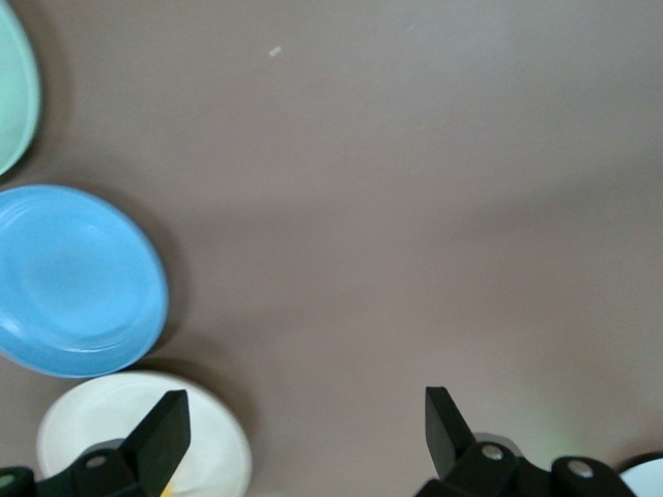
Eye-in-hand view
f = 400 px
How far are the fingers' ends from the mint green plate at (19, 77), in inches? About 14.7 in
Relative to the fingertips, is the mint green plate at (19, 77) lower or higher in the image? Higher
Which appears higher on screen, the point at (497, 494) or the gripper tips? The gripper tips
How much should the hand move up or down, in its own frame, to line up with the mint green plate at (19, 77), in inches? Up: 7.3 in
